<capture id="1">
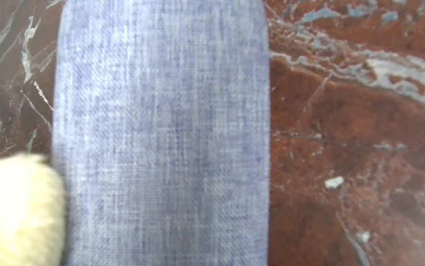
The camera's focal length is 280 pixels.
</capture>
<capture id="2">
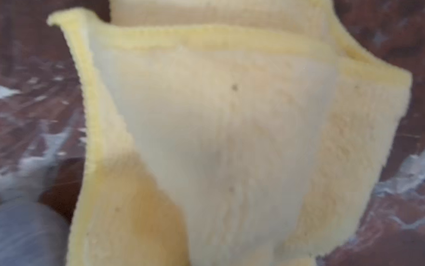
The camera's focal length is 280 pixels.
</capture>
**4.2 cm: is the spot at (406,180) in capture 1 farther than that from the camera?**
Yes.

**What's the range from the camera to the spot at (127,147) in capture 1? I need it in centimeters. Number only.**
7

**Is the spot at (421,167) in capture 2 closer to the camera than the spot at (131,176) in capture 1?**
No.

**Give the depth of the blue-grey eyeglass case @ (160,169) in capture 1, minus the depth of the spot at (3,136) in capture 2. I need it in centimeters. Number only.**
-5

